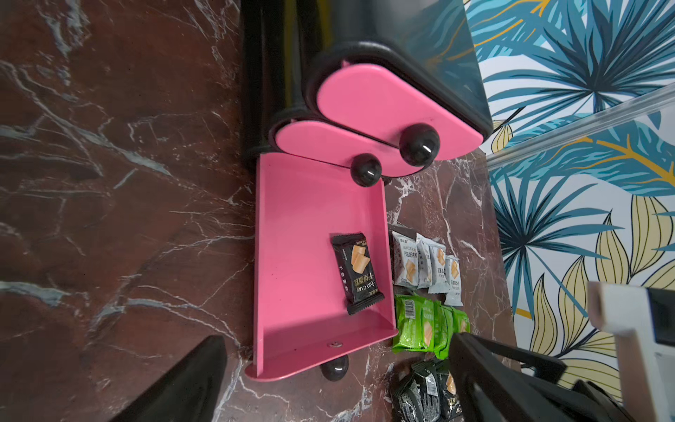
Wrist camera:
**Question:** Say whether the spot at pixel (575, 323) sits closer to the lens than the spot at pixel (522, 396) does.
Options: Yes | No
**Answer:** No

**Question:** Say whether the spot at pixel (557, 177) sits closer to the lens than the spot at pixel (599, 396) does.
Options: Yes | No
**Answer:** No

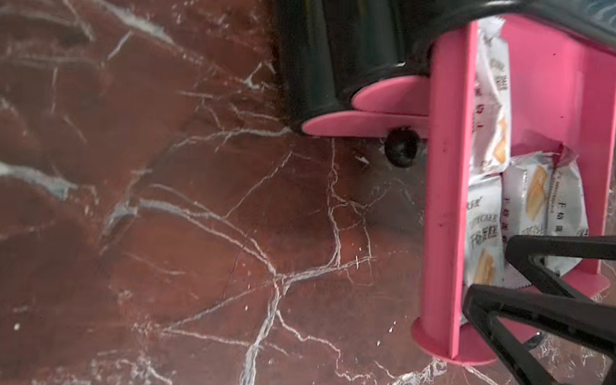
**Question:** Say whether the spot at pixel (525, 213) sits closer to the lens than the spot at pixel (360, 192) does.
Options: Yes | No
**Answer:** Yes

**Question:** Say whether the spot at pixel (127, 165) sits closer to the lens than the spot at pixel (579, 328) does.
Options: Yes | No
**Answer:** No

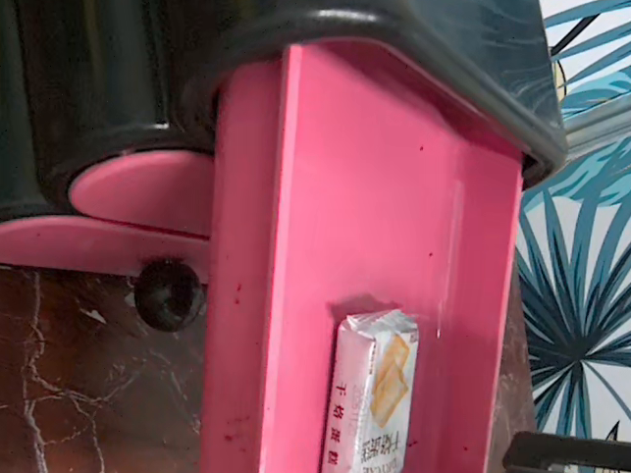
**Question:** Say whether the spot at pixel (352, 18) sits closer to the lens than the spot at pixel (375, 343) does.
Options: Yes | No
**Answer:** Yes

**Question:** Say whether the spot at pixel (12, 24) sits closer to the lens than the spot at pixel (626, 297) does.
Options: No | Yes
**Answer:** Yes

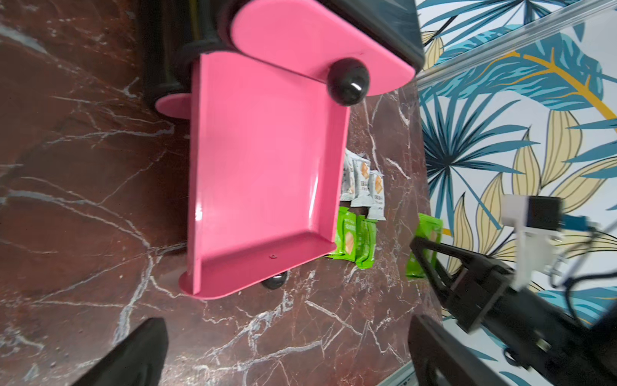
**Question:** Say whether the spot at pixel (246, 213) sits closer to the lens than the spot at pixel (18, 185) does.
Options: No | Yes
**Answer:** No

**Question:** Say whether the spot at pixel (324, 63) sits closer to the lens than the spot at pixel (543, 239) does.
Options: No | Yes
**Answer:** Yes

